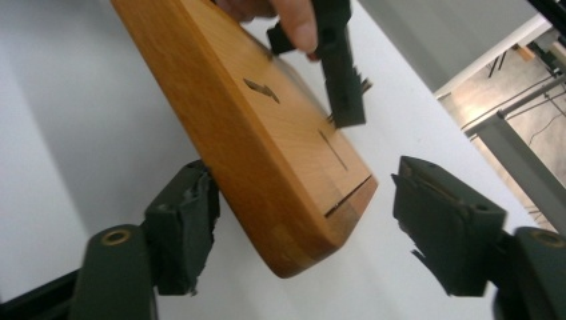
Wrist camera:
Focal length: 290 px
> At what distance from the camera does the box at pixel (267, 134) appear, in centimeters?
Its depth is about 8.0 cm.
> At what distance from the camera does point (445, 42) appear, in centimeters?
Its depth is about 143.5 cm.
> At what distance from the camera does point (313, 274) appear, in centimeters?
Its depth is about 18.1 cm.
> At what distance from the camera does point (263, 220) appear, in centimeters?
Its depth is about 7.9 cm.
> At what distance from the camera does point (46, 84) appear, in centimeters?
Its depth is about 15.7 cm.
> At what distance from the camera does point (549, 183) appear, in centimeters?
Its depth is about 130.8 cm.
